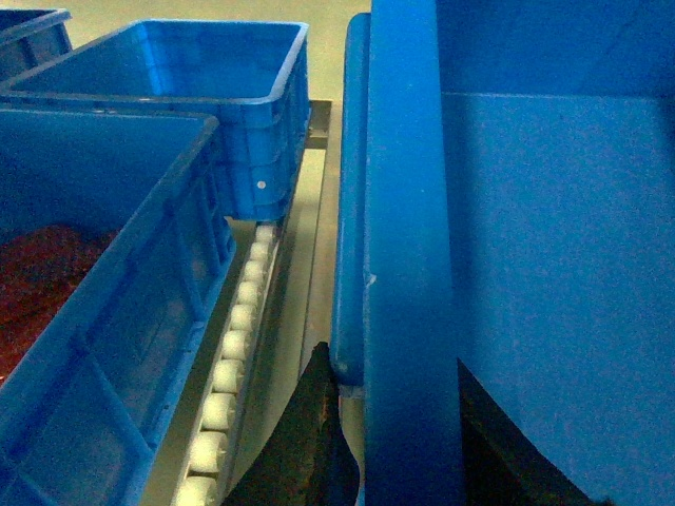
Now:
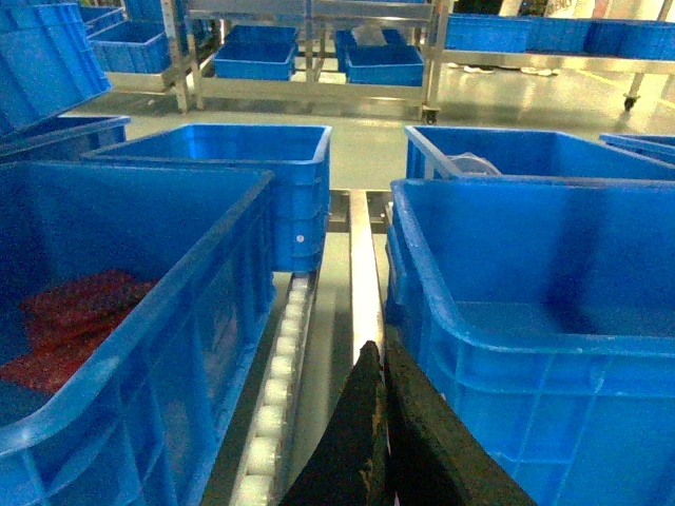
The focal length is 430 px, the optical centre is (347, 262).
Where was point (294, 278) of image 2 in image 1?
[259, 226]
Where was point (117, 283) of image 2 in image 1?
[60, 243]
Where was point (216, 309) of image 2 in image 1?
[139, 320]
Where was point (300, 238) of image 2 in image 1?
[261, 185]
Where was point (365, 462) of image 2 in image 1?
on the gripper
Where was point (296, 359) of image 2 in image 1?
[253, 331]
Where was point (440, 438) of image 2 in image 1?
on the gripper
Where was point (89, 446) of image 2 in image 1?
out of view
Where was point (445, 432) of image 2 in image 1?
on the gripper
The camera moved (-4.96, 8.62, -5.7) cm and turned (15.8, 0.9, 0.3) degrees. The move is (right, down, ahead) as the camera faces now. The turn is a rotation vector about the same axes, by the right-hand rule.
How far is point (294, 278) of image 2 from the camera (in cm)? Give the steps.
Match in image 1: (259, 226)
Lens distortion: small
Without the rotation = (259, 226) rotated by (-15.8, -0.9, -0.3) degrees = (251, 346)
Disparity in y = 346 - 278 = 68 px
Pixels from centre = 346 - 262 = 84 px
Depth = (focal length × move down - pixels from centre × move ahead) / disparity = (430 × 8.62 - 84 × (-5.7)) / 68 = (3706.6 - (-478.8)) / 68 = 4185.4 / 68 = 61.5 cm
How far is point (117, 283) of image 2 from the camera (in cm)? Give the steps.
Match in image 1: (60, 243)
Lens distortion: small
Without the rotation = (60, 243) rotated by (-15.8, -0.9, -0.3) degrees = (42, 365)
Disparity in y = 365 - 283 = 82 px
Pixels from centre = 365 - 262 = 103 px
Depth = (focal length × move down - pixels from centre × move ahead) / disparity = (430 × 8.62 - 103 × (-5.7)) / 82 = (3706.6 - (-587.1)) / 82 = 4293.7 / 82 = 52.4 cm
